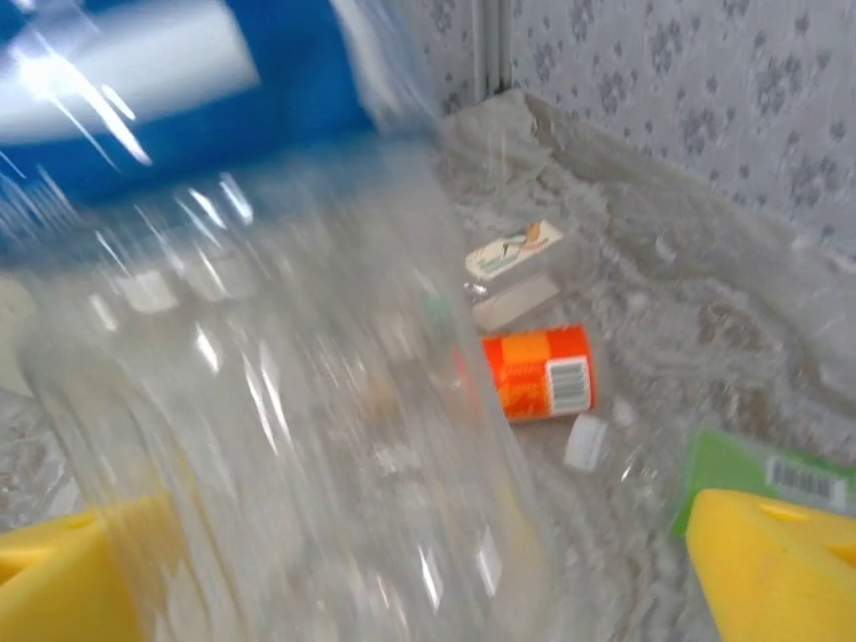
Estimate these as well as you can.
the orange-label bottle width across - 2.4 inches
